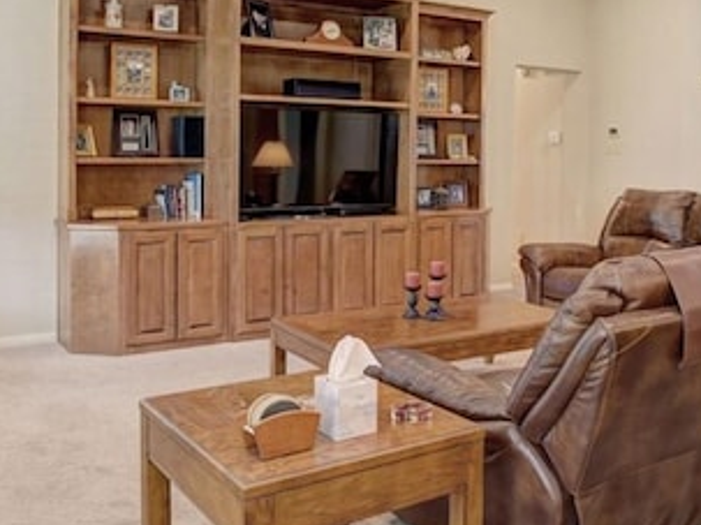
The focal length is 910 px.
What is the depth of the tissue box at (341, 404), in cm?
209.8
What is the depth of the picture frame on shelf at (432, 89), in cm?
713.7
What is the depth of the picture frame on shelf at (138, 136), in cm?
584.8
